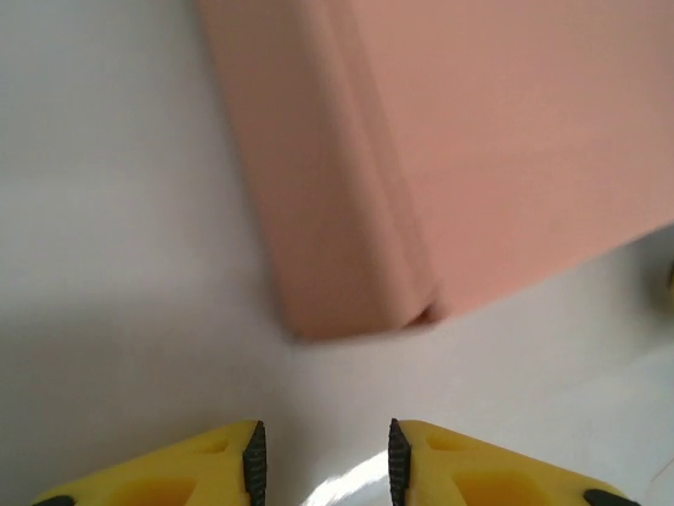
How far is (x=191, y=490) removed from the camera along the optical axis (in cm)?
6.7

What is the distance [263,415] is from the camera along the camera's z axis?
99mm

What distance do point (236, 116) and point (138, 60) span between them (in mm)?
23

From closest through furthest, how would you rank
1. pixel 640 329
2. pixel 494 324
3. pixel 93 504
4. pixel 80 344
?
pixel 93 504 → pixel 80 344 → pixel 494 324 → pixel 640 329

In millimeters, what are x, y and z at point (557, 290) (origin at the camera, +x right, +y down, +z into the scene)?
(73, 12, 159)

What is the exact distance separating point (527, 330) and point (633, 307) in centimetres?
6.3

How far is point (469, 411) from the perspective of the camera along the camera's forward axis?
129 mm

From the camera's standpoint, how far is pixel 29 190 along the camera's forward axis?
83mm

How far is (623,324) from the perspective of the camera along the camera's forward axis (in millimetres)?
176

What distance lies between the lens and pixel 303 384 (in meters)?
0.105

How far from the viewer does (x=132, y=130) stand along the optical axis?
9.5 centimetres

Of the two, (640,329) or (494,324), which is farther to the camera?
(640,329)

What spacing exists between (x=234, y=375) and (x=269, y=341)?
10 mm

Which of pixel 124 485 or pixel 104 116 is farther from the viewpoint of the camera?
pixel 104 116

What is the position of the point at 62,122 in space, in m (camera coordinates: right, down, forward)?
(-0.051, -0.024, 0.088)

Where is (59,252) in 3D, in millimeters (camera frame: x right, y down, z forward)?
(-50, 0, 84)

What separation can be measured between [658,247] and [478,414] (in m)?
0.124

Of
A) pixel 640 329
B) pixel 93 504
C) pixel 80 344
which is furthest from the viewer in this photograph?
pixel 640 329

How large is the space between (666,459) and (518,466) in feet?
0.488

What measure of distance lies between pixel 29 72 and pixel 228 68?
0.123ft

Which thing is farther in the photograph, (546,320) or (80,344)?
(546,320)

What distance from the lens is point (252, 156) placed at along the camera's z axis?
10.3 centimetres

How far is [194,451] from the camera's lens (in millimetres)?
75
